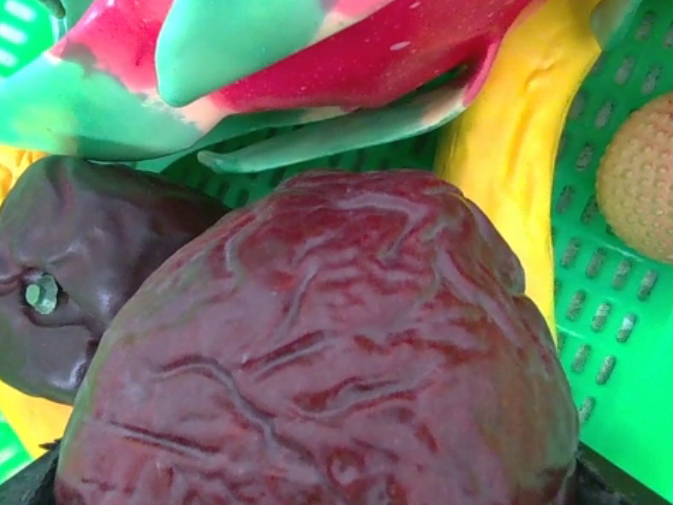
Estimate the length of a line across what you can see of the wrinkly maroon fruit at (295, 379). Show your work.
Actual size ~ 6.5 cm
Opposite edges: (85, 379), (564, 379)
Apparent size = 564 - 85 = 479 px
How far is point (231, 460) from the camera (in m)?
0.060
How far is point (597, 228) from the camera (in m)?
0.136
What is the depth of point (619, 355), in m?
0.134
